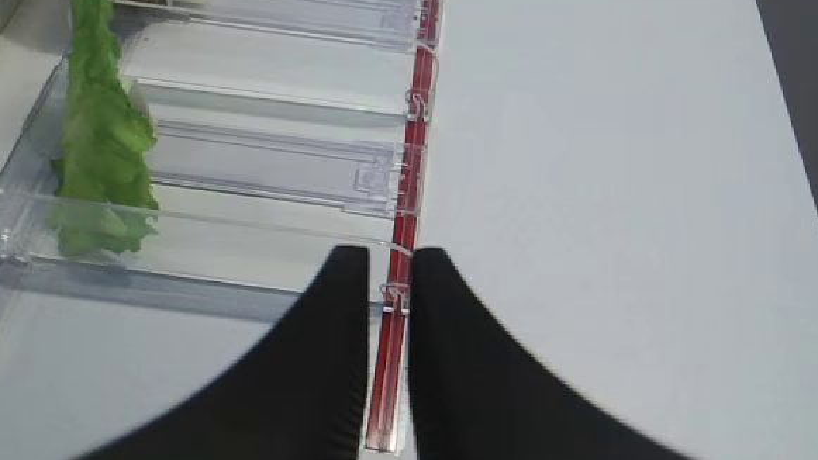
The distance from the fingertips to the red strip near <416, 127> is 23 centimeters.
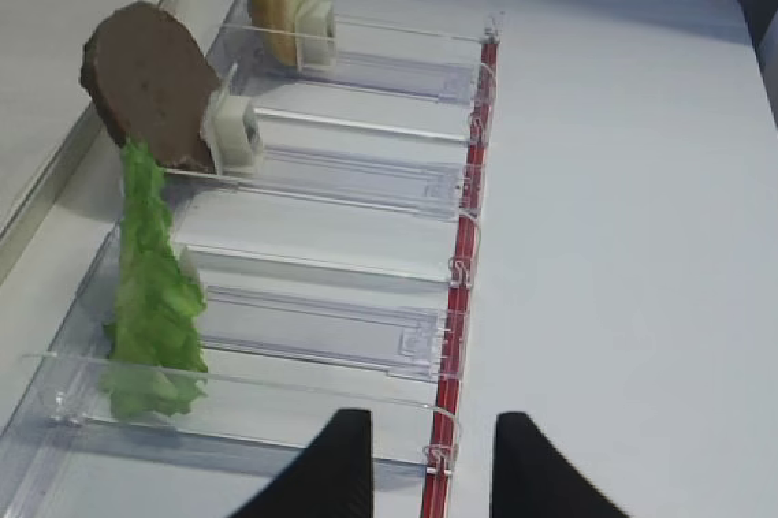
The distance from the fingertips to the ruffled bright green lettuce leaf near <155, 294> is 17 centimeters.
